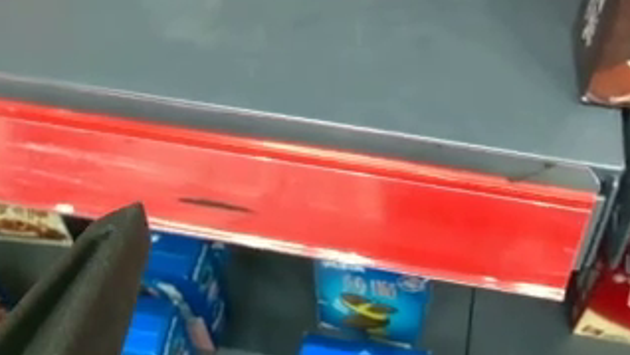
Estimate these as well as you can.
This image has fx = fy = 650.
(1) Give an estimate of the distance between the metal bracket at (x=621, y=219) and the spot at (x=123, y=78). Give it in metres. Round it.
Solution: Approximately 0.18 m
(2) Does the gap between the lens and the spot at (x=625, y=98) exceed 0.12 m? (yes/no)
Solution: Yes
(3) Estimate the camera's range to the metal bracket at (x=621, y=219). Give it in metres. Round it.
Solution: Approximately 0.21 m
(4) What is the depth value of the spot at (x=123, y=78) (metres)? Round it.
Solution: Approximately 0.23 m
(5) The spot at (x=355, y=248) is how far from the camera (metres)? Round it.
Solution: Approximately 0.23 m
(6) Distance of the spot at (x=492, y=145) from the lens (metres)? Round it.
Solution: Approximately 0.21 m
